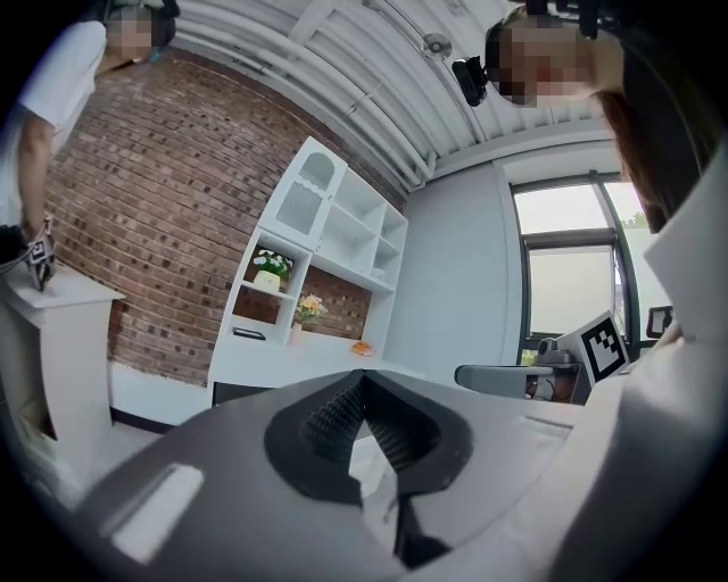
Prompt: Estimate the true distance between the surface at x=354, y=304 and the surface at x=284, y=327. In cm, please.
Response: 73.4 centimeters

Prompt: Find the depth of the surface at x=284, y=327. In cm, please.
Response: 77.7 centimeters

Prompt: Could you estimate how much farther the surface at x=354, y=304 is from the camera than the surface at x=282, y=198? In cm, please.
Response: 71.9 centimeters

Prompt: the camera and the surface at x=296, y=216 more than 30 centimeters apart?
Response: Yes

